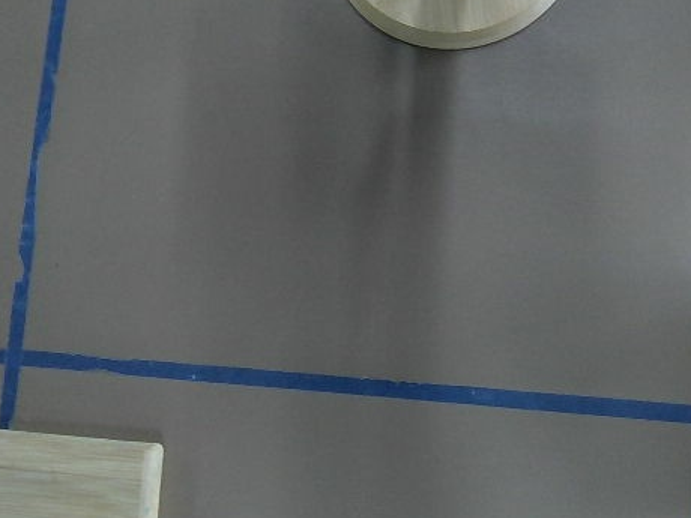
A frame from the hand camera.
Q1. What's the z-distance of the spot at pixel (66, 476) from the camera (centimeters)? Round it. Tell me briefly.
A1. Around 40 cm.

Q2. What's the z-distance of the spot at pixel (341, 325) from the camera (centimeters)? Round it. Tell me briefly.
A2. Around 40 cm.

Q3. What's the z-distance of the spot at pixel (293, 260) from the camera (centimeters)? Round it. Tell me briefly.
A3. Around 41 cm.

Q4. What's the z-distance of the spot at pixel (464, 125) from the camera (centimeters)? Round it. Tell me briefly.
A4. Around 40 cm.

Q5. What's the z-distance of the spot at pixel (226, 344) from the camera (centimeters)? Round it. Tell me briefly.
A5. Around 41 cm.

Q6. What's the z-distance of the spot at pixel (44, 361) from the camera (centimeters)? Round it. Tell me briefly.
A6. Around 43 cm.

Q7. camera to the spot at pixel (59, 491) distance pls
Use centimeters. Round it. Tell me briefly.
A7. Somewhere near 40 cm.

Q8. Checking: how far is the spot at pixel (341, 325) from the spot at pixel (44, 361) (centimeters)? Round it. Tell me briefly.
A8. It comes to 18 cm.

